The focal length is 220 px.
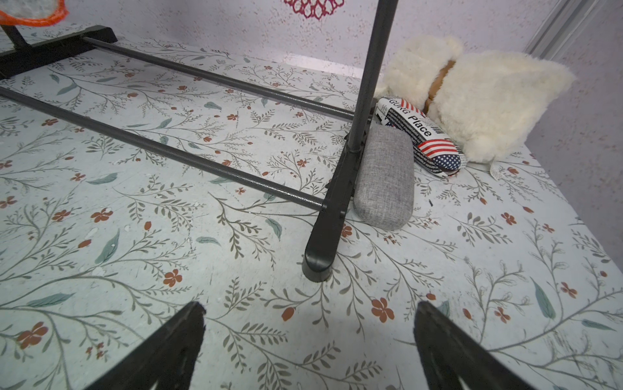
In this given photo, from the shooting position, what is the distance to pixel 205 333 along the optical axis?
16.4cm

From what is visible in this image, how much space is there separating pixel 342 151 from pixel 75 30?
2.312ft

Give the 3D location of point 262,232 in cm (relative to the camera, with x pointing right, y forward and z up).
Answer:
(-4.8, 22.2, -3.9)

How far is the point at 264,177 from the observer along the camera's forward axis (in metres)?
0.27

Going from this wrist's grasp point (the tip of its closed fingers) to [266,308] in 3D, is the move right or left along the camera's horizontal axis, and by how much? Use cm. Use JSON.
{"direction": "left", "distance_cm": 3.6}

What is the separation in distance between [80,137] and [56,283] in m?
0.20

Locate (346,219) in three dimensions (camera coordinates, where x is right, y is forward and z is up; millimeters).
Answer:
(42, 242, -29)

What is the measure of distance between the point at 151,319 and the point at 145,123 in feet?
0.87

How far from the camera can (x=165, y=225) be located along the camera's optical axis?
0.22m

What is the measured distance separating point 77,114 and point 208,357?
357mm

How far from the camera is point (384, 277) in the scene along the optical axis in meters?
0.21

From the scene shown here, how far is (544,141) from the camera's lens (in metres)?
0.40

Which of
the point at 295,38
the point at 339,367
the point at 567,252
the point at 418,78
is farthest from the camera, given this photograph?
the point at 295,38

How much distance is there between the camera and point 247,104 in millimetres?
374

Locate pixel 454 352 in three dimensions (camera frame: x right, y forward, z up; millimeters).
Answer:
(47, 70, -49)

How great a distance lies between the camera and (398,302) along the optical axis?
0.633ft

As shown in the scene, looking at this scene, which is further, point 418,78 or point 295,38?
point 295,38

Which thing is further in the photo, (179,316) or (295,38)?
(295,38)

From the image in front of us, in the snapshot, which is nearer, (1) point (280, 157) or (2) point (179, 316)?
(2) point (179, 316)

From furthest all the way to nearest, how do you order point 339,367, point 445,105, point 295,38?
point 295,38 > point 445,105 > point 339,367

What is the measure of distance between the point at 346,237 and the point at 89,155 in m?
0.32

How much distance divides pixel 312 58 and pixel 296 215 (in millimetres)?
435

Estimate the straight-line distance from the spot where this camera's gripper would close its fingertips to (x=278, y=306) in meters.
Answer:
0.10

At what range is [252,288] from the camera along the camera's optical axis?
7.40 inches

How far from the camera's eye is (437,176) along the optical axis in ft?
0.99

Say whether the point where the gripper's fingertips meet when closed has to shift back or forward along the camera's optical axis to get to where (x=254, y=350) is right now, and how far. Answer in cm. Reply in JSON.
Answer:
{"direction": "forward", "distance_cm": 6.6}

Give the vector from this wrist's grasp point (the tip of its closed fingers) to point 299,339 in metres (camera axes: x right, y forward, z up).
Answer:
(-0.008, 0.073, -0.056)
